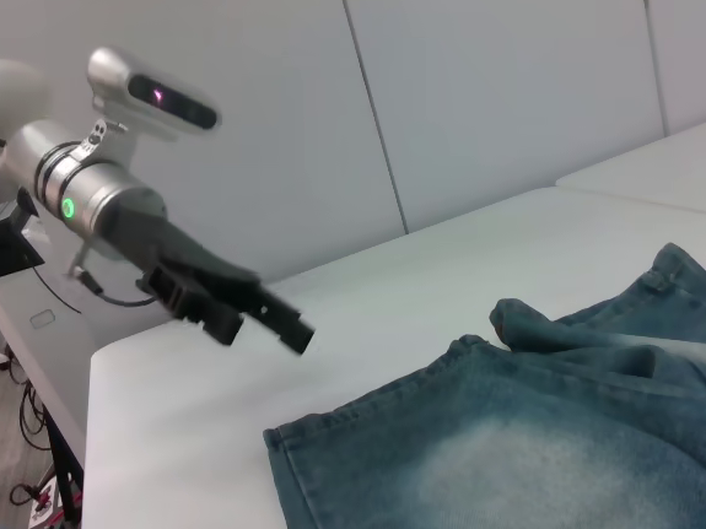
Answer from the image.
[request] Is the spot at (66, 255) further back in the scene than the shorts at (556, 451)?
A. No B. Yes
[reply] B. Yes
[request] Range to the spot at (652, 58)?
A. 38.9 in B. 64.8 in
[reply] A. 38.9 in
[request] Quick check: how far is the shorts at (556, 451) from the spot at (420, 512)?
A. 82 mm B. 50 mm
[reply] A. 82 mm
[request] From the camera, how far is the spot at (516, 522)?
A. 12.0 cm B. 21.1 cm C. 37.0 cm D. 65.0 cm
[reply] C. 37.0 cm
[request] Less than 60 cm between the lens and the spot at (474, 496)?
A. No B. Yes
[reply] B. Yes
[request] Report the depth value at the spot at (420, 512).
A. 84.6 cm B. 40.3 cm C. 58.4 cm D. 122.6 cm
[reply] B. 40.3 cm
